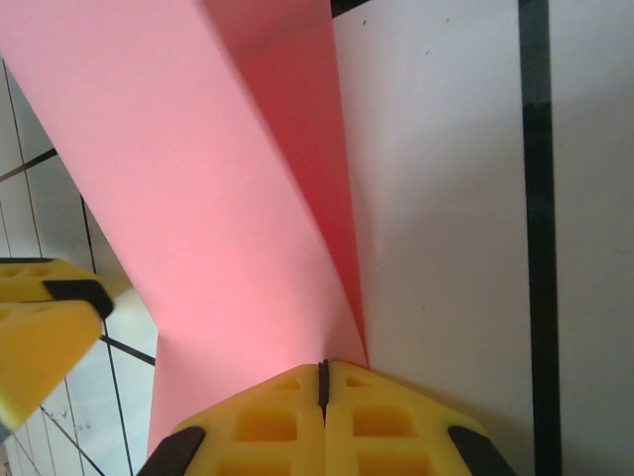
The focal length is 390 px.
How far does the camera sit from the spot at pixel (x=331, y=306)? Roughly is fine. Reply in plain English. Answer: Roughly 4in.
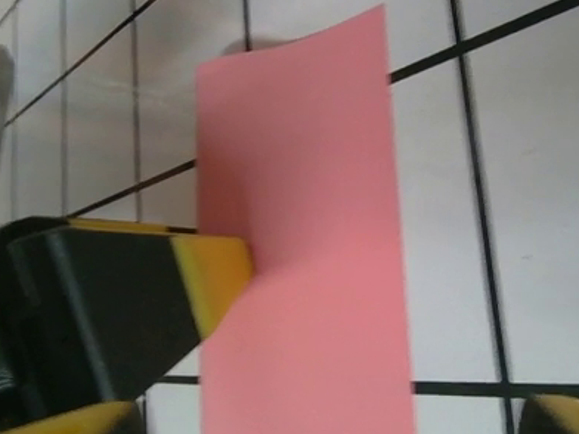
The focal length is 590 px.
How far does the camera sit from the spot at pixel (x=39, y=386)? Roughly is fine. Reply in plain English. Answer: Roughly 7in.
